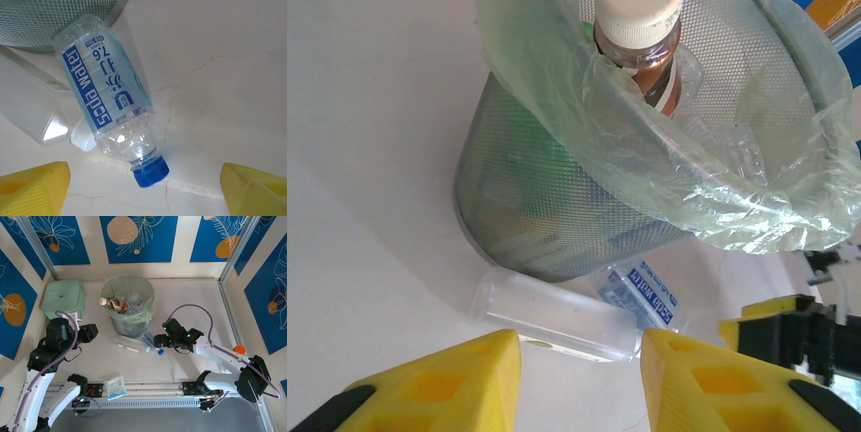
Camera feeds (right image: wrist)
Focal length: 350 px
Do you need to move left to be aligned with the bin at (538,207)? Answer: yes
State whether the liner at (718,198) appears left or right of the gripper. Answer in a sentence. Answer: To grasp the liner at (718,198), the jaws have to slide right.
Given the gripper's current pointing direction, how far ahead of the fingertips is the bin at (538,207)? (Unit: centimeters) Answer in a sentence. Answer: The approach depth from the fingertips to the bin at (538,207) is about 17.1 cm.
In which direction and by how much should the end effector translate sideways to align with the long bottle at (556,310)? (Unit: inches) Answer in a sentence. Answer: In the left-right direction, the long bottle at (556,310) is displaced from the claw by 0.9 in to the left.
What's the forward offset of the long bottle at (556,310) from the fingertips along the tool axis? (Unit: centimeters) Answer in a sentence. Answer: To be level with the long bottle at (556,310), the gripper must still advance 22.4 cm.
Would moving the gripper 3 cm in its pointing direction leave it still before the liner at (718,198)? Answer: yes
